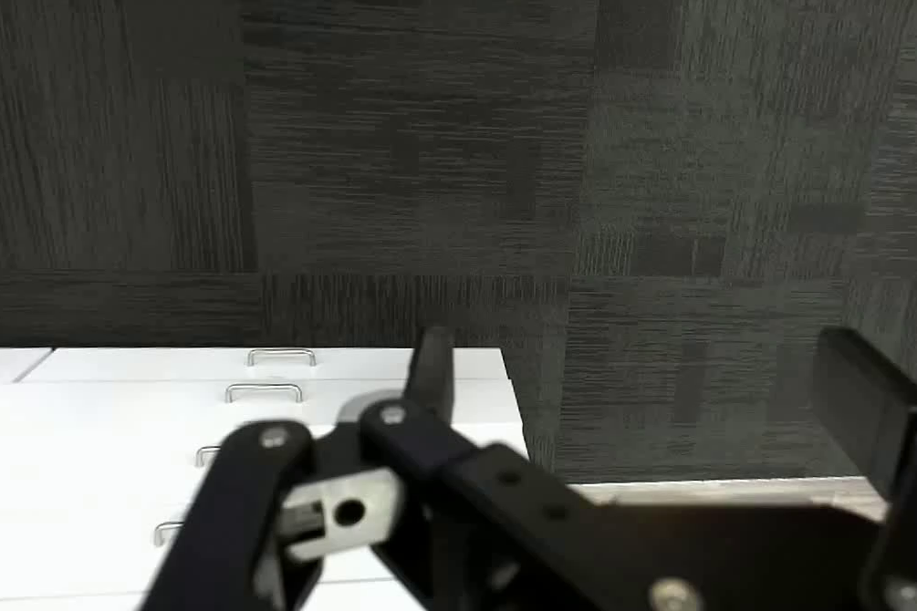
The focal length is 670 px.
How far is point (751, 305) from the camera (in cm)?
148.2
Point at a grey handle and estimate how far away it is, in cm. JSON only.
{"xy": [256, 354], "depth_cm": 126.3}
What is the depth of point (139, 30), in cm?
110.0
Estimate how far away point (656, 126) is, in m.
1.29
